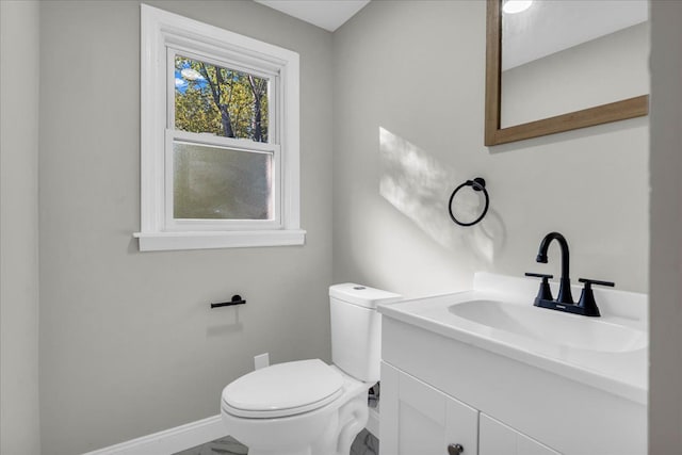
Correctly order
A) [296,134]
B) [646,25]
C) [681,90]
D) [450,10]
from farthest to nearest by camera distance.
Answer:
[296,134]
[450,10]
[646,25]
[681,90]

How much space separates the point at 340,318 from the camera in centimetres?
178

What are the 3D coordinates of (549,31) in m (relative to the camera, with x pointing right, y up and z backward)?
(0.70, 0.66, -1.17)

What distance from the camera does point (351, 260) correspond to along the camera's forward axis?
209 cm

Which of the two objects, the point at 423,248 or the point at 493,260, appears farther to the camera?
the point at 423,248

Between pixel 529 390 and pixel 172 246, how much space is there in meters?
1.58

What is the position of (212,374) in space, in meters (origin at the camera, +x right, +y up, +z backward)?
(-0.68, -0.78, -1.83)

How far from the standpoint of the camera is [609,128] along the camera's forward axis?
1035 mm

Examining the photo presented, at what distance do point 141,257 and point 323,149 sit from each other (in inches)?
47.1

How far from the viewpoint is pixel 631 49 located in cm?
99

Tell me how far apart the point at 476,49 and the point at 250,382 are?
64.8 inches

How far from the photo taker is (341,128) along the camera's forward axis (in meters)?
2.16

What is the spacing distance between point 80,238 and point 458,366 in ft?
5.21

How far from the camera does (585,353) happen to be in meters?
0.70

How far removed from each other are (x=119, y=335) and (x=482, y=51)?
1986 mm

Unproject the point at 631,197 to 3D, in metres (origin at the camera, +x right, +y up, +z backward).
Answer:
(0.83, 0.09, -0.99)

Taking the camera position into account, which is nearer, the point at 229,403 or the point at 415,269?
the point at 229,403

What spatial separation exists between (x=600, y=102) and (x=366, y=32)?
135 cm

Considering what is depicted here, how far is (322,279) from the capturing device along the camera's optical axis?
222 centimetres

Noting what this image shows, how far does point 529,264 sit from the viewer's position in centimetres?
122

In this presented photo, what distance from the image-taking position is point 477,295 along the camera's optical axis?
50.3 inches

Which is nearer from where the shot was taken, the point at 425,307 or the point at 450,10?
the point at 425,307

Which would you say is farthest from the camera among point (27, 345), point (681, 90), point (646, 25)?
point (27, 345)
